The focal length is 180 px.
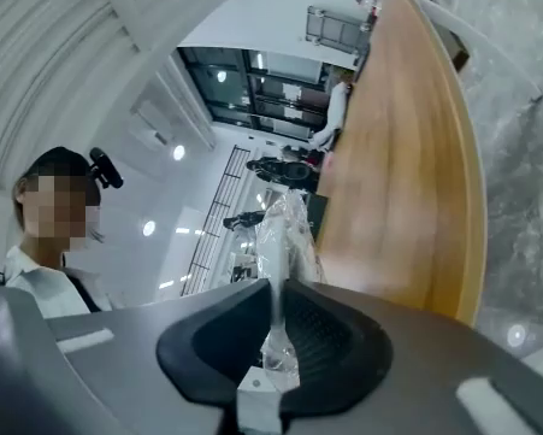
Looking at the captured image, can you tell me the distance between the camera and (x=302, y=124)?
4.970m

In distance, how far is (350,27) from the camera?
166.0 centimetres

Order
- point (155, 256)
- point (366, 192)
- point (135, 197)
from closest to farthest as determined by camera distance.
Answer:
point (366, 192), point (135, 197), point (155, 256)

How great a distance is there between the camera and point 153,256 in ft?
20.344

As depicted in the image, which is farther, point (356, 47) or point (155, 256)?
point (155, 256)

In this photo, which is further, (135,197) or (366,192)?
(135,197)

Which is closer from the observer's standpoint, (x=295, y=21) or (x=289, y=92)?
(x=295, y=21)

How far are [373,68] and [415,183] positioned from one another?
0.457 meters

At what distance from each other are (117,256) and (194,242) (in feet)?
9.069

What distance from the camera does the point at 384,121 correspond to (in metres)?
0.287

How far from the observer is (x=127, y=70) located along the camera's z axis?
45.73 inches

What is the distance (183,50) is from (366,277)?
19.274ft

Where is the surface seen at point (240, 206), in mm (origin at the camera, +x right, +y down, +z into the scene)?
(-1184, -398, 6814)

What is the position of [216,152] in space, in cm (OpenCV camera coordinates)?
(-230.3, -262.7, 697.8)

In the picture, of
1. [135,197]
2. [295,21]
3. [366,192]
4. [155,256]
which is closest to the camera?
[366,192]

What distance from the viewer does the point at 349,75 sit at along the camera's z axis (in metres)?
2.620

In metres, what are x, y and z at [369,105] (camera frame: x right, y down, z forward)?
(0.262, -0.293, 0.390)

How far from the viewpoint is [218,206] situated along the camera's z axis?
22.397 feet

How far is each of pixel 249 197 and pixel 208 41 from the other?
204.07 inches

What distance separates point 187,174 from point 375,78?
25.058 ft

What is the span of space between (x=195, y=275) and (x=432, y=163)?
7642mm

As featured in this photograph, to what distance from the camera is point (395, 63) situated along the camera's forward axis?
24.2cm

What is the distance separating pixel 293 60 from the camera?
2.997m
